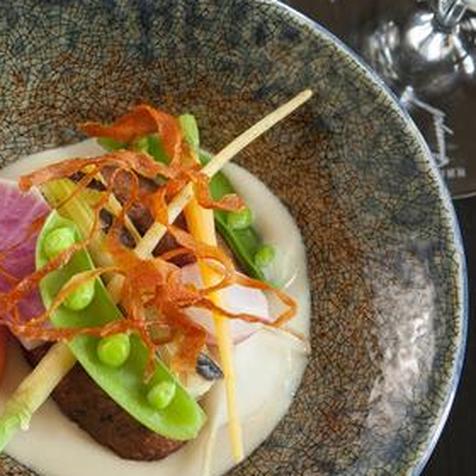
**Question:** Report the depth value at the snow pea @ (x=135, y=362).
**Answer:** 0.472 m.

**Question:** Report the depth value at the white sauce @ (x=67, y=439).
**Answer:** 0.491 m.

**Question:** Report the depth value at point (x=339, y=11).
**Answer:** 0.559 m.

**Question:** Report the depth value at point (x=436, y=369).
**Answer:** 0.473 m.

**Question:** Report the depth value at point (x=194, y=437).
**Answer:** 0.487 m.

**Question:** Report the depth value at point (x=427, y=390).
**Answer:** 0.473 m.

